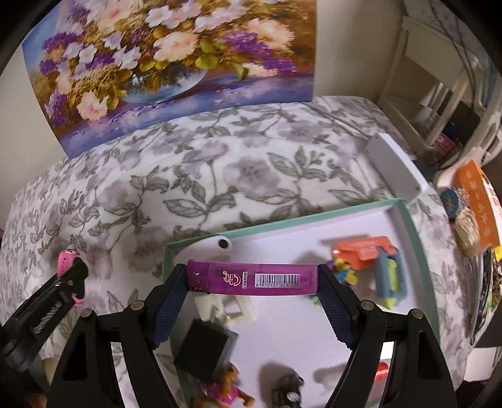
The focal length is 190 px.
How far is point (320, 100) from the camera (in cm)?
33.5
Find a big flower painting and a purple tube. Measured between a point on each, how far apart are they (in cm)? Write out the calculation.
Big flower painting: pixel (189, 64), depth ≈ 23.9 cm
Purple tube: pixel (251, 279), depth ≈ 10.6 cm
Gap in the image plane ≈ 31.0 cm
Depth gap = 23.9 - 10.6 = 13.3 cm
Straight-line distance = √(gap in the image plane² + depth gap²) = √(31.0² + 13.3²) = 33.7 cm
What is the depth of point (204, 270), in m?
0.108
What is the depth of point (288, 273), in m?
0.108
